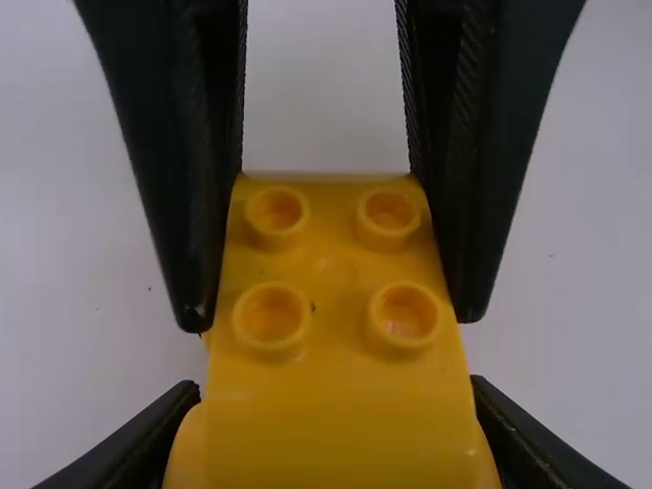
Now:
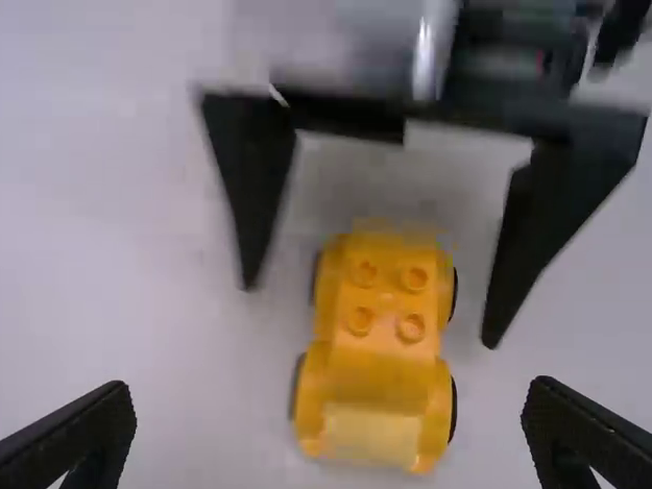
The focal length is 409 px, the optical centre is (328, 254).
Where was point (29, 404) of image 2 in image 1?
out of view
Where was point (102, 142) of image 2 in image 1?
out of view
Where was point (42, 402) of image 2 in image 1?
out of view
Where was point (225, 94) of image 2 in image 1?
moved
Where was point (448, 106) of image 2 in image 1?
moved
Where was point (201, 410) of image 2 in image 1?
out of view
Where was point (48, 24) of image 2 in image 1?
out of view
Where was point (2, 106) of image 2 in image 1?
out of view
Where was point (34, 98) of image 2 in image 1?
out of view
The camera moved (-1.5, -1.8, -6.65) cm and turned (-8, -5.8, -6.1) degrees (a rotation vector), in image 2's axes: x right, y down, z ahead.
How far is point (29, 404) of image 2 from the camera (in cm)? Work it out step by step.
Match in image 1: out of view, so can't triangulate
Depth by eye ≈ 16.5 cm
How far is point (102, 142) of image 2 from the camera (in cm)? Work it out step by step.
Match in image 1: out of view, so can't triangulate
Depth by eye ≈ 22.7 cm
